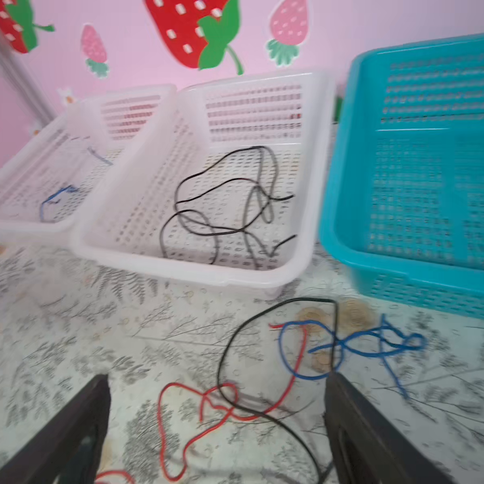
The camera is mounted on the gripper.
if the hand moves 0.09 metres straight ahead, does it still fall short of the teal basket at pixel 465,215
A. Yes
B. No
A
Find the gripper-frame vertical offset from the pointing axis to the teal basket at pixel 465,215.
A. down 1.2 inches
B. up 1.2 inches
A
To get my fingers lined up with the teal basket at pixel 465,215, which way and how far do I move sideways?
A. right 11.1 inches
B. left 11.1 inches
A
